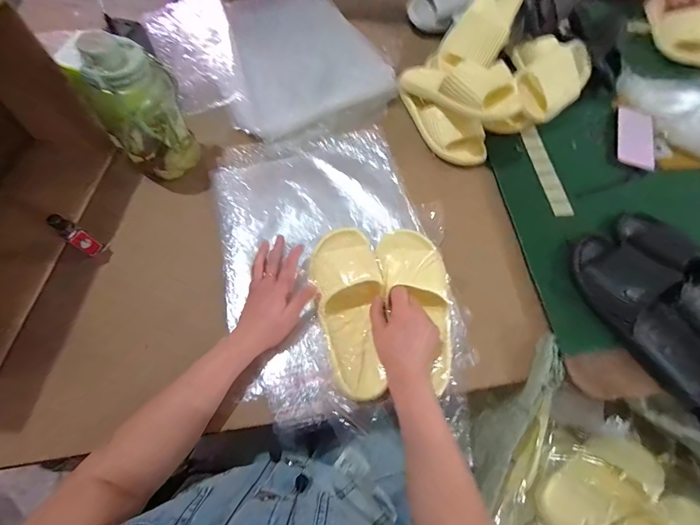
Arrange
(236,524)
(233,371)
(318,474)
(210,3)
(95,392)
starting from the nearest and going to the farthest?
(236,524) → (318,474) → (233,371) → (95,392) → (210,3)

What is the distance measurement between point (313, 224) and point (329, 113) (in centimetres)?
24.2

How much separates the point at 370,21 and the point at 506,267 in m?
0.646

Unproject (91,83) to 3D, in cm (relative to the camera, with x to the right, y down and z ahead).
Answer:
(-32.7, -22.7, 42.8)

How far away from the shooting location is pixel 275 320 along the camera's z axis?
455mm

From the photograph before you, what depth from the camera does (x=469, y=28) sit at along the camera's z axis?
2.194 feet

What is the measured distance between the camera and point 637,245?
551 mm

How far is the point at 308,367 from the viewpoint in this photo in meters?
0.475

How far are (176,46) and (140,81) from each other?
31.3 cm

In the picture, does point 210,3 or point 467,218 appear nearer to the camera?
point 467,218

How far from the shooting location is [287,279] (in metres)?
0.482

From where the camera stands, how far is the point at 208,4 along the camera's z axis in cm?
69.3

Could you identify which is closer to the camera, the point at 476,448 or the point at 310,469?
the point at 310,469

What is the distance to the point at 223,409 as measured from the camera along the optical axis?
1.452 ft

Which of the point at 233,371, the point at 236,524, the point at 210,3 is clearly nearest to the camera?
the point at 236,524

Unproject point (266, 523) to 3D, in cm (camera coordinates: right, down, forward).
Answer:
(-6.6, 20.7, 26.8)

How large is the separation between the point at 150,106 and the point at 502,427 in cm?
68.4

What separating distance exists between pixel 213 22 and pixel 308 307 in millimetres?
607

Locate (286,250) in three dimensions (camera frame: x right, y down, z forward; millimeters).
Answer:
(-95, -18, 510)

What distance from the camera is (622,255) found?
0.562 metres

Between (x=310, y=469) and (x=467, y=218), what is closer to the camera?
(x=310, y=469)

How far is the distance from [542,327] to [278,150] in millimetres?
527

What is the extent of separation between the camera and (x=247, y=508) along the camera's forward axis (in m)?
0.279
